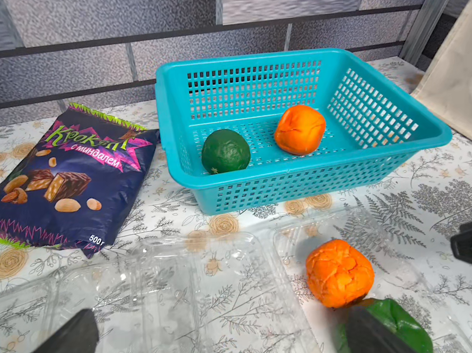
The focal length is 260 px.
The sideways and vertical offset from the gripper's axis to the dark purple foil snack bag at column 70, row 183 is 17.8 centimetres to the left and 6.3 centimetres down.
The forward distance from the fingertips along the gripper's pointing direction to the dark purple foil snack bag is 21.0 centimetres.
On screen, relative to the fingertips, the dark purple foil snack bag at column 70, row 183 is higher.
